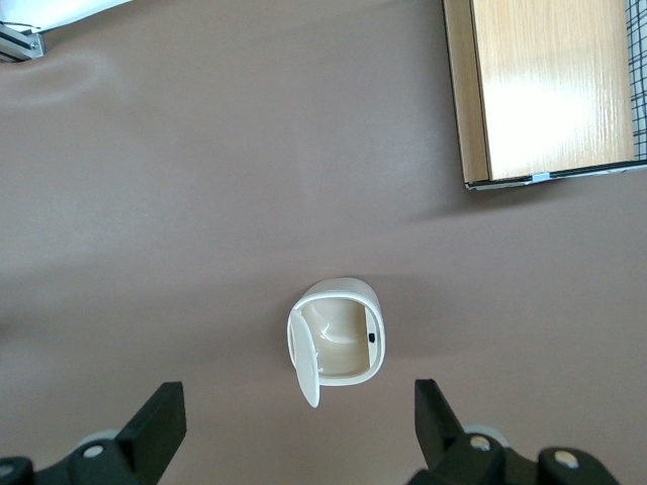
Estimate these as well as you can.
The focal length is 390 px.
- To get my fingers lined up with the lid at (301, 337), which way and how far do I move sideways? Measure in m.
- Left 0.028 meters
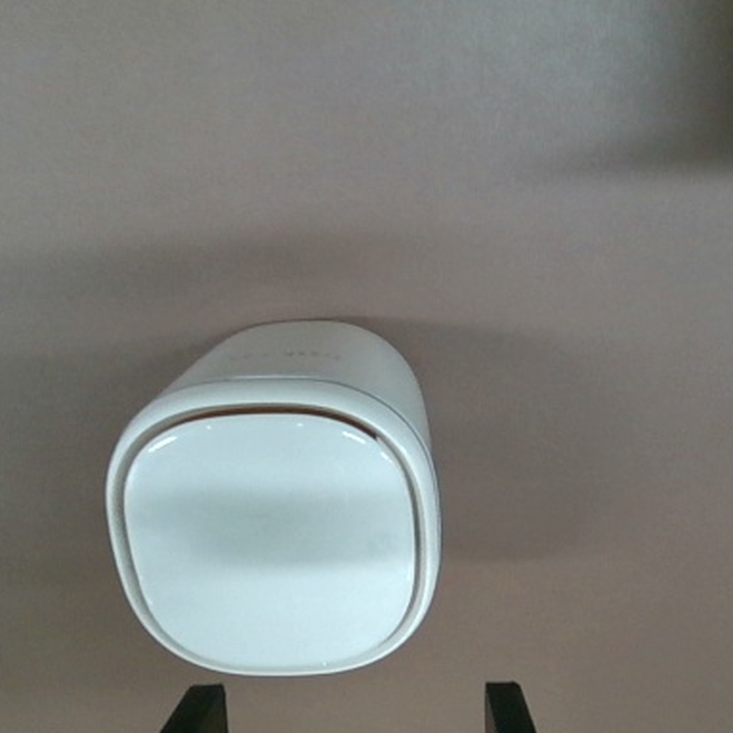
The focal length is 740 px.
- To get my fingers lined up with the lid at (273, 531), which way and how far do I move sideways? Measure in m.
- Left 0.044 meters
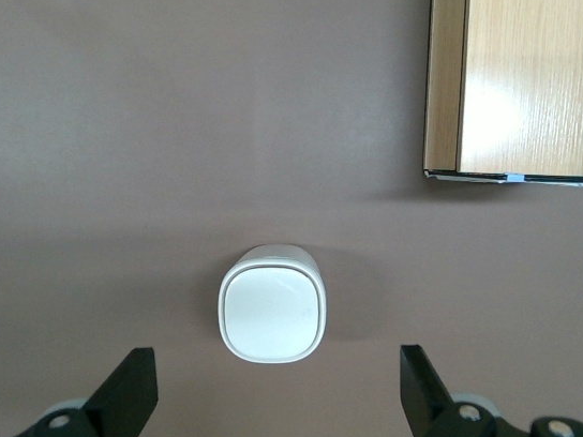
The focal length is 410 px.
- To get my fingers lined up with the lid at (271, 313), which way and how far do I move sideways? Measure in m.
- Left 0.037 meters
